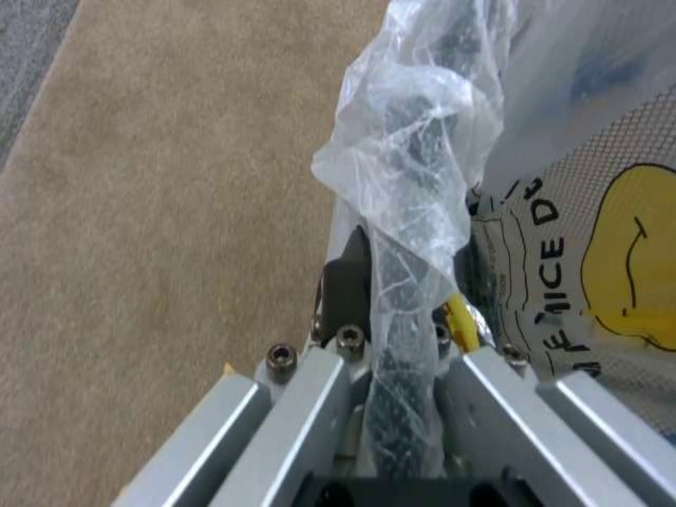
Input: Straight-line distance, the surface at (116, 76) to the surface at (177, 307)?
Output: 11.4 inches
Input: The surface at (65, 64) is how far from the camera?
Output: 19.1 inches
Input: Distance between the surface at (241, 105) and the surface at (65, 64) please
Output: 10.0 inches
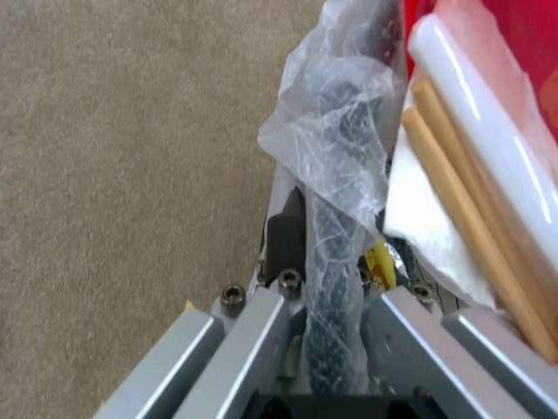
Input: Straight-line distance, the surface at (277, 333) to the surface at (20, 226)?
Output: 14.8 inches
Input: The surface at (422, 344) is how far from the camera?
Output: 2.8 inches
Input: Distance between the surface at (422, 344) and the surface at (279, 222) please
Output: 2.7 inches
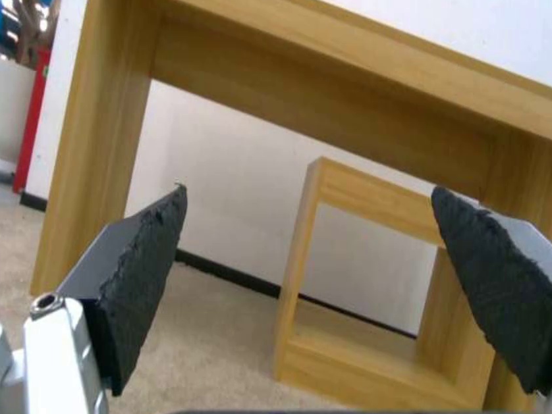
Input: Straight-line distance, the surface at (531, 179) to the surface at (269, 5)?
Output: 34.8 inches
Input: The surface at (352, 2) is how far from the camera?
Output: 58.0 inches
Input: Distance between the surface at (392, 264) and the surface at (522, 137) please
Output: 27.7 inches
